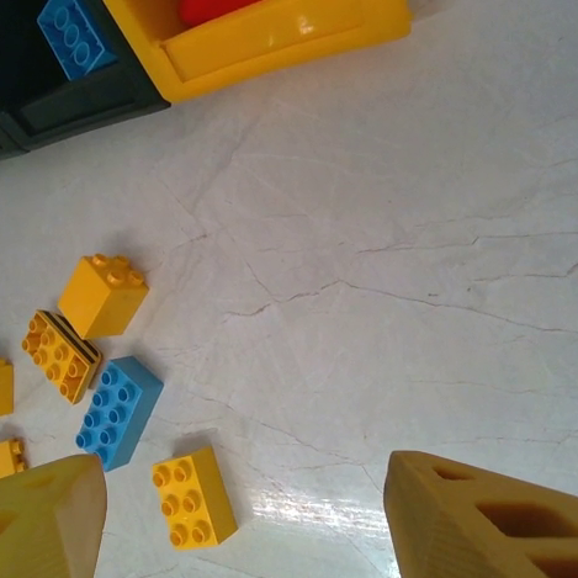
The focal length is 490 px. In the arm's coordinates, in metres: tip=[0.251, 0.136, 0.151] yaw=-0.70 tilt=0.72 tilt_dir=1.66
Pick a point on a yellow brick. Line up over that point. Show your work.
Yellow brick: pixel (187, 481)
Where the gripper would land: (412, 382)
Offset right in the picture ≈ -0.112 m
Offset up in the picture ≈ -0.059 m
Picture right, in the arm's axes = (cos(yaw), sin(yaw)) = (cos(-0.70), sin(-0.70)) = (0.765, -0.644)
Picture up, in the arm's axes = (-sin(yaw), cos(yaw)) = (0.644, 0.765)
Move = offset right · picture right + offset up · picture up = -0.112 · (0.765, -0.644) + (-0.059) · (0.644, 0.765) = (-0.124, 0.027) m
Goal = tip + move = (0.251, 0.136) + (-0.124, 0.027) = (0.127, 0.163) m
Distance to move = √((-0.124)² + 0.027²) = 0.127 m
Lined up to begin with (within 0.02 m)? 0.127 ≥ 0.02, so no
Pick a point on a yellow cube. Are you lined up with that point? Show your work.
Yellow cube: pixel (106, 290)
Where the gripper would land: (412, 382)
Offset right in the picture ≈ -0.157 m
Offset up in the picture ≈ 0.043 m
Picture right, in the arm's axes = (cos(yaw), sin(yaw)) = (cos(-0.70), sin(-0.70)) = (0.765, -0.644)
Picture up, in the arm's axes = (-sin(yaw), cos(yaw)) = (0.644, 0.765)
Move = offset right · picture right + offset up · picture up = -0.157 · (0.765, -0.644) + 0.043 · (0.644, 0.765) = (-0.092, 0.134) m
Goal = tip + move = (0.251, 0.136) + (-0.092, 0.134) = (0.159, 0.270) m
Distance to move = √((-0.092)² + 0.134²) = 0.163 m
Lined up (within 0.02 m)? 0.163 ≥ 0.02, so no
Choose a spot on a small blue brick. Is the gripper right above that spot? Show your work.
Small blue brick: pixel (125, 399)
Where the gripper would land: (412, 382)
Offset right in the picture ≈ -0.153 m
Offset up in the picture ≈ -0.019 m
Picture right, in the arm's axes = (cos(yaw), sin(yaw)) = (cos(-0.70), sin(-0.70)) = (0.765, -0.644)
Picture up, in the arm's axes = (-sin(yaw), cos(yaw)) = (0.644, 0.765)
Move = offset right · picture right + offset up · picture up = -0.153 · (0.765, -0.644) + (-0.019) · (0.644, 0.765) = (-0.129, 0.084) m
Goal = tip + move = (0.251, 0.136) + (-0.129, 0.084) = (0.122, 0.220) m
Distance to move = √((-0.129)² + 0.084²) = 0.154 m
Lined up (within 0.02 m)? 0.154 ≥ 0.02, so no
